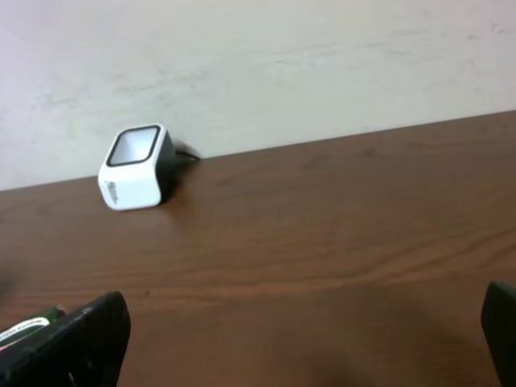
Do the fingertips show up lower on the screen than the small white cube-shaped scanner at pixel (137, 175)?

Yes.

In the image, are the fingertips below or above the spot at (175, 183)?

Below.

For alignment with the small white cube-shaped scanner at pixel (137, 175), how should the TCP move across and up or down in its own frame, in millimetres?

Left by 223 millimetres, down by 106 millimetres.

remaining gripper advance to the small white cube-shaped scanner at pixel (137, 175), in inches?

14.5 inches.

